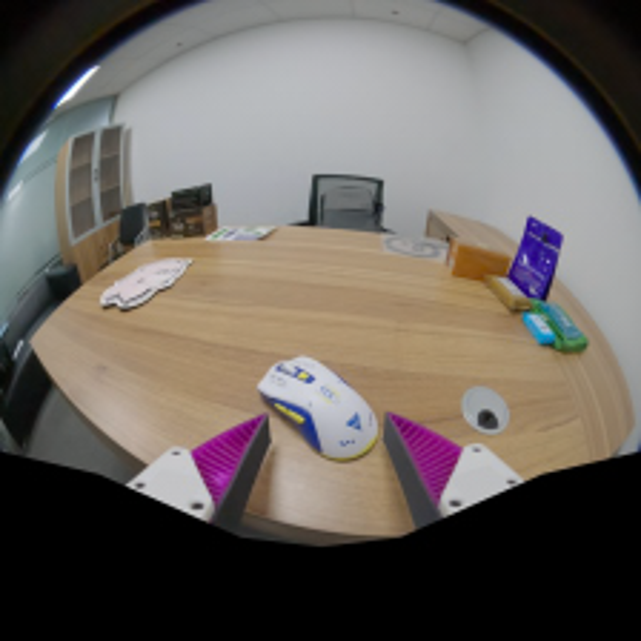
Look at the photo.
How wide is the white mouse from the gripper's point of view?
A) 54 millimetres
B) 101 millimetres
A
